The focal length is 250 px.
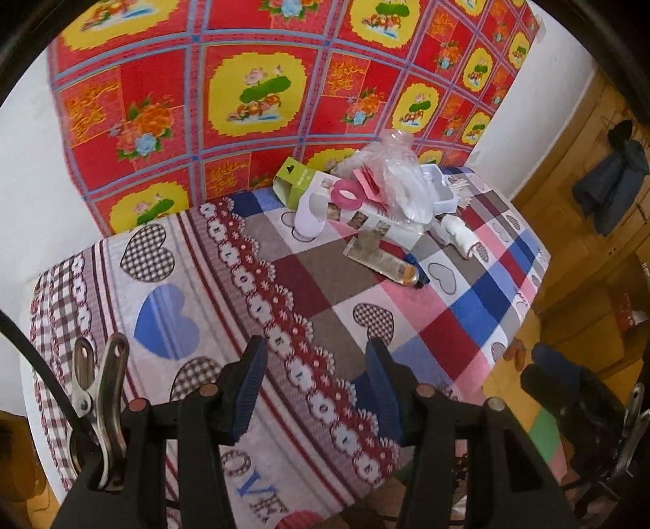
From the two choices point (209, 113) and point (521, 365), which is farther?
point (521, 365)

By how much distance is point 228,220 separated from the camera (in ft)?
0.983

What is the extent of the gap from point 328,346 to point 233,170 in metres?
0.250

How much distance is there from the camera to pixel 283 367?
226mm

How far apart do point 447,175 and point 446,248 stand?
0.949ft

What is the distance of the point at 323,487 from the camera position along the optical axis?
0.167m

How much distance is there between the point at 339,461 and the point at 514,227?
68.3 cm

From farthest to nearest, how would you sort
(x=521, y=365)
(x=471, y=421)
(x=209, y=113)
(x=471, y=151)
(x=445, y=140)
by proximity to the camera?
(x=521, y=365)
(x=471, y=151)
(x=445, y=140)
(x=209, y=113)
(x=471, y=421)

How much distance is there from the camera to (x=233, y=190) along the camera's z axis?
0.328 m

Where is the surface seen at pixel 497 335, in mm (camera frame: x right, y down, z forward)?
(281, 89, 300)

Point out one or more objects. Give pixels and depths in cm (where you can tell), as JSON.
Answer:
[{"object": "wooden cabinet", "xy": [589, 228]}, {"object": "flattened tube", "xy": [382, 261], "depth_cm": 31.6}, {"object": "dark jacket", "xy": [613, 179]}, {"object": "white roll", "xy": [461, 236], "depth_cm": 35.7}, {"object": "pink ring", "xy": [349, 194]}, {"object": "green-and-white carton", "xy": [301, 179], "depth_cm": 31.7}]

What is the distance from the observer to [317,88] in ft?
0.795

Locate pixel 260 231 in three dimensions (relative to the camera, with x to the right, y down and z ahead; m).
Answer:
(-0.069, -0.059, 0.305)

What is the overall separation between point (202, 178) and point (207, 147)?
0.046 m

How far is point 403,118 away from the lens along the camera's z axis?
356 millimetres

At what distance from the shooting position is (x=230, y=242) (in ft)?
0.942

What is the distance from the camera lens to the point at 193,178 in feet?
0.886
